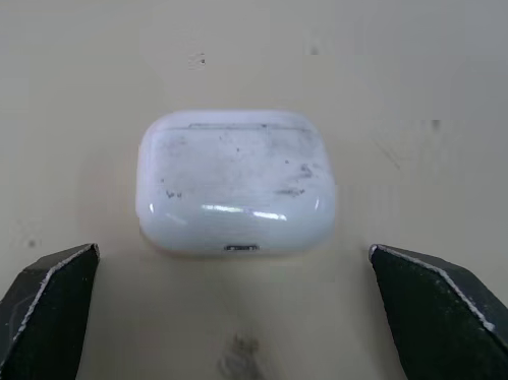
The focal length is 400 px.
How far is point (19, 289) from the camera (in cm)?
7.2
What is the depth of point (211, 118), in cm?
10.8
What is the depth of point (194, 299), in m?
0.10
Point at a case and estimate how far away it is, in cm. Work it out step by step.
Location: (235, 184)
Endpoints: (136, 182), (334, 182)
Size in pixels = 334 − 136 = 198 px
Actual size ≈ 4.9 cm
Depth = focal length × actual size / size in pixels = 400 × 4.9 / 198 = 9.9 cm
